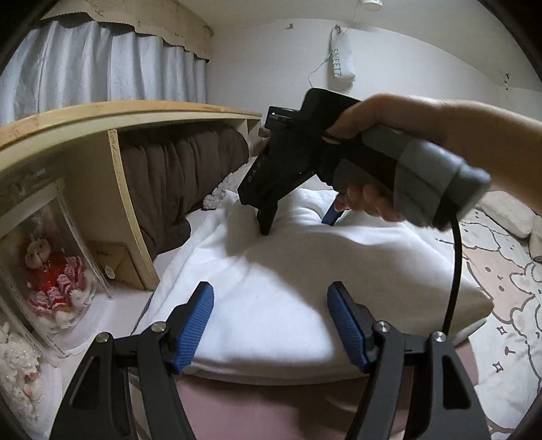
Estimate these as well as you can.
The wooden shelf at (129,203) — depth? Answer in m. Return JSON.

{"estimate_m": 0.236}

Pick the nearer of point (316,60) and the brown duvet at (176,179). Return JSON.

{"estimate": "brown duvet at (176,179)"}

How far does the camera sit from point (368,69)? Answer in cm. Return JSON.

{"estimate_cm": 81.8}

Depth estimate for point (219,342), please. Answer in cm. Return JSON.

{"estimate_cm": 9.2}

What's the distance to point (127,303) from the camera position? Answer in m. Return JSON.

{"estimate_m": 0.249}

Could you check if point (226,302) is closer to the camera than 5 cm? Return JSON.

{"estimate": false}

